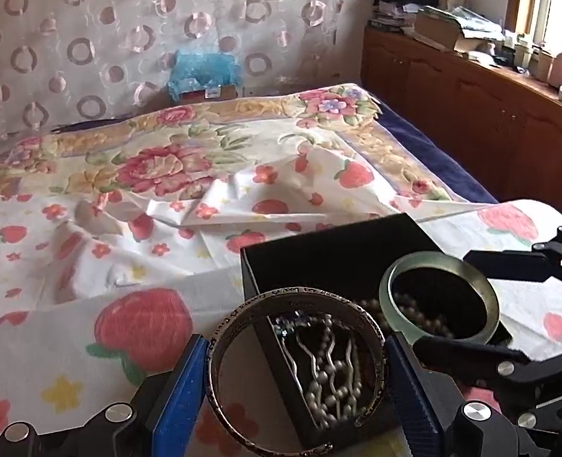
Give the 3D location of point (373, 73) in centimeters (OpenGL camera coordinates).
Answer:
(54.8, 93.7, -203.3)

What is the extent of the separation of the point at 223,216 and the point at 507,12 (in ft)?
5.936

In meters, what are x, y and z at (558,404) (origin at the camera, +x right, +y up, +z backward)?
(0.099, -0.062, -0.093)

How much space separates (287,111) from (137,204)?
688 mm

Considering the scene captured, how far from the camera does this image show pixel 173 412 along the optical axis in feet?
0.265

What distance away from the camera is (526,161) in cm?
120.6

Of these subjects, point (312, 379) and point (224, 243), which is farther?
point (224, 243)

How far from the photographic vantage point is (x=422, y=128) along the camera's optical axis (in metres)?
1.761

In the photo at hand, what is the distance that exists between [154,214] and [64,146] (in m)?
0.591

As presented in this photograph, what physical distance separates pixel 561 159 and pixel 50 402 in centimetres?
150.4

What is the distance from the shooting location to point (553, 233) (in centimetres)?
34.3

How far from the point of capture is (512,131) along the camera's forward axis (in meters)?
1.238

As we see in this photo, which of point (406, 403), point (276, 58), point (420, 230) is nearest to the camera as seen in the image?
point (406, 403)

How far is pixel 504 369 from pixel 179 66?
200.5 cm

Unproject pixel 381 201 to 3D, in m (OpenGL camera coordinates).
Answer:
(0.197, 0.053, -0.707)

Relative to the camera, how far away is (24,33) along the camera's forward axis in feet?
4.315

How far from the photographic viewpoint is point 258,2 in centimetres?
170.2

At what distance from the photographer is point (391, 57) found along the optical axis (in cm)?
184.6

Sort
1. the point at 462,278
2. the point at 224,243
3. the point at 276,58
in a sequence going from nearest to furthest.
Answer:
1. the point at 462,278
2. the point at 224,243
3. the point at 276,58

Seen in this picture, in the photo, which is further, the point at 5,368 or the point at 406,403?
the point at 5,368

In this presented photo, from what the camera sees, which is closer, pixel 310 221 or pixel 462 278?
pixel 462 278

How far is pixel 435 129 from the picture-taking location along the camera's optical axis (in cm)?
167.0

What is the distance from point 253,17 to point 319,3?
376mm
